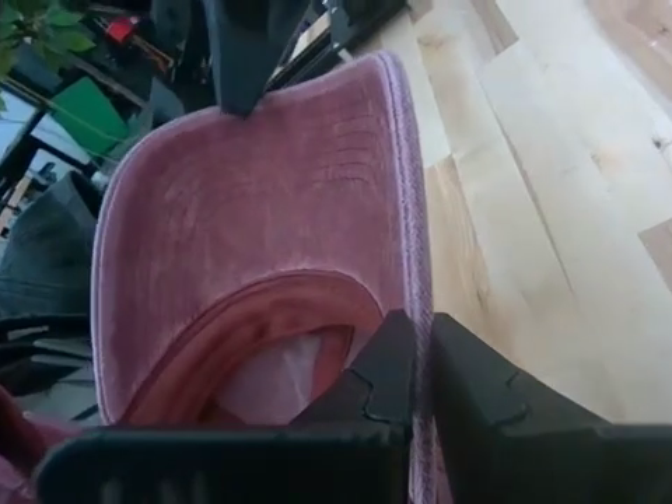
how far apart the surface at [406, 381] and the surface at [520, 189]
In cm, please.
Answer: 26.7 centimeters
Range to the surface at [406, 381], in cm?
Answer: 7.0 centimeters
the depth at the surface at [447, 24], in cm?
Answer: 46.8 centimeters
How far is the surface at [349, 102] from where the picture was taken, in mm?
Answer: 164 millimeters
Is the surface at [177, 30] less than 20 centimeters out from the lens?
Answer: no
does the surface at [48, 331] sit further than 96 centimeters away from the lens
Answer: no
